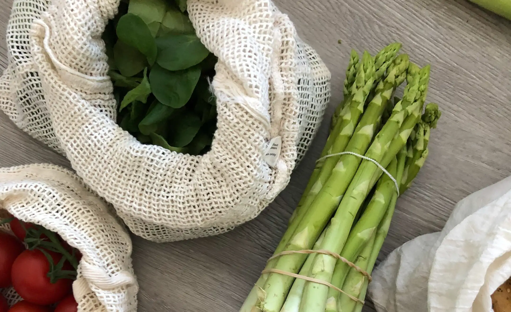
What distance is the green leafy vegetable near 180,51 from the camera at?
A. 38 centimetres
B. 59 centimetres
A

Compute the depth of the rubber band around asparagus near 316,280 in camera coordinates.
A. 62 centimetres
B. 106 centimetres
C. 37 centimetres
C

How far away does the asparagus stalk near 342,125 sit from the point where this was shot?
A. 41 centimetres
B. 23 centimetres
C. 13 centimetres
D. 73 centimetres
A

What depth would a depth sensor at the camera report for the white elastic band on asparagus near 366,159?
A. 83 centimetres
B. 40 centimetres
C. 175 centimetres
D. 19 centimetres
B

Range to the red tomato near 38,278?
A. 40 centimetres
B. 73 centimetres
A

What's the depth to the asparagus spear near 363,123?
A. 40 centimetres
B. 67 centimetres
A

